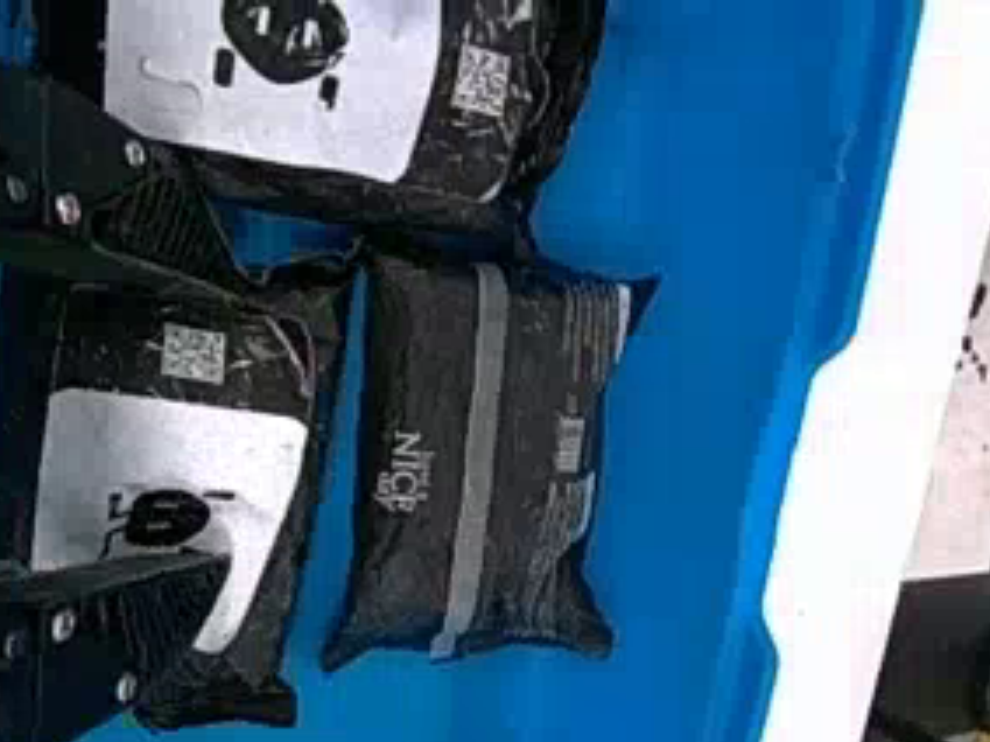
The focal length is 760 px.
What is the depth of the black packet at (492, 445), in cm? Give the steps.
Actual size ≈ 10.8 cm
Endpoints: (468, 654), (513, 268)
Apparent size = √((513 - 468)² + (654 - 268)²) = 389 px
Depth = focal length · actual size / apparent size = 760 · 10.8 / 389 = 21.1 cm
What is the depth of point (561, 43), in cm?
19.1
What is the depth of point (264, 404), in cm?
17.0
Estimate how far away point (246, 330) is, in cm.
16.6
